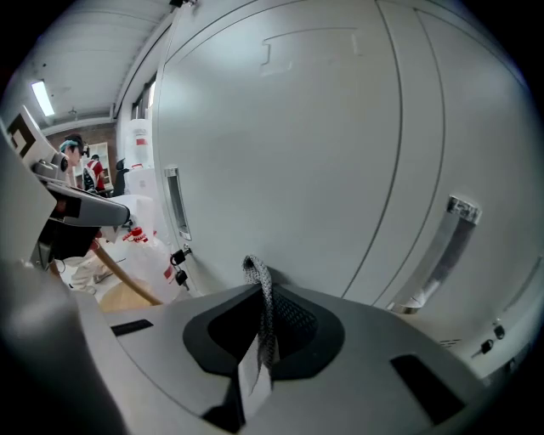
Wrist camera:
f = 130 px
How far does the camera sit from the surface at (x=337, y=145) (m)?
0.062 m
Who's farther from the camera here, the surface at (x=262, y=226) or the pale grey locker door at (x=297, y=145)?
The surface at (x=262, y=226)
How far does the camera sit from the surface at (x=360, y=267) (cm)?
8.1 cm
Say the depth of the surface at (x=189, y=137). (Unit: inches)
4.1 in
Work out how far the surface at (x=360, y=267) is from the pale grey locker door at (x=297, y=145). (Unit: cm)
9.7 cm
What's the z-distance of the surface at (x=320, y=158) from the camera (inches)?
2.7 in
